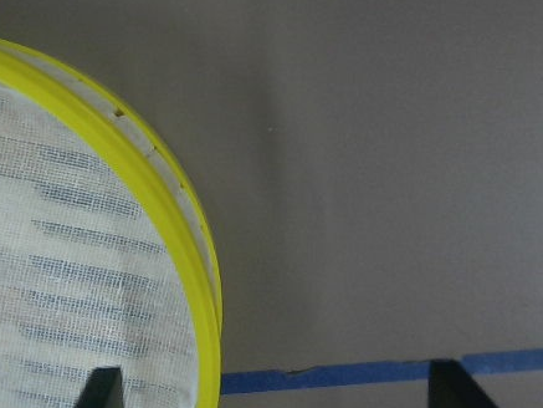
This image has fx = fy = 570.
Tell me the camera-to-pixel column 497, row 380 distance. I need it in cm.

26.4 cm

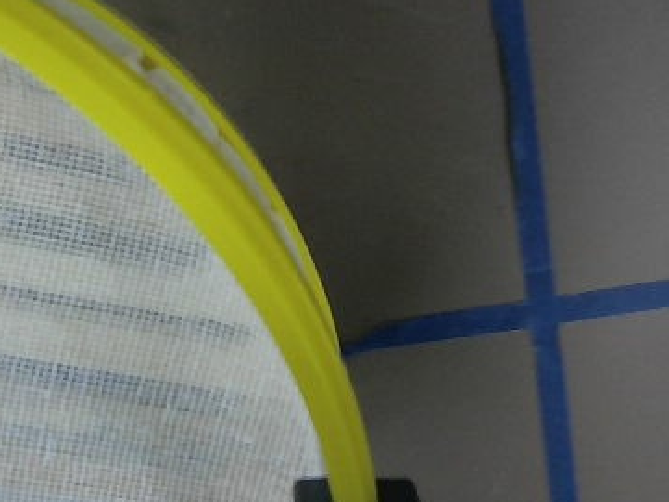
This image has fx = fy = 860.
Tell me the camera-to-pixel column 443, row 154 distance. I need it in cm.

28.0 cm

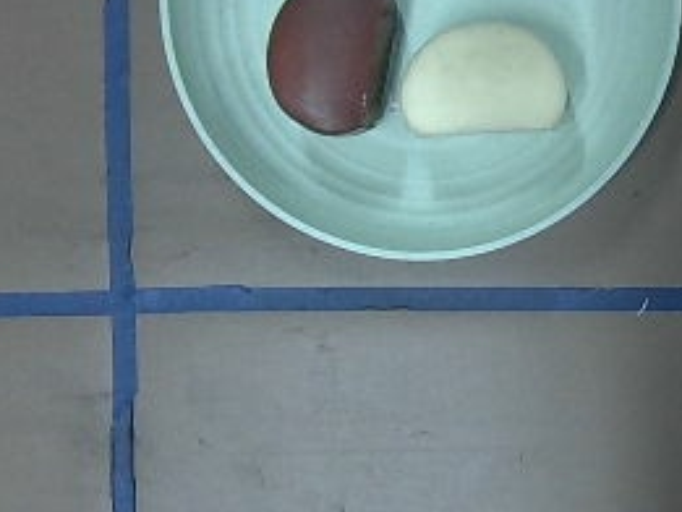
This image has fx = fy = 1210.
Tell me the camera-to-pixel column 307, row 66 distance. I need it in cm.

44.9 cm

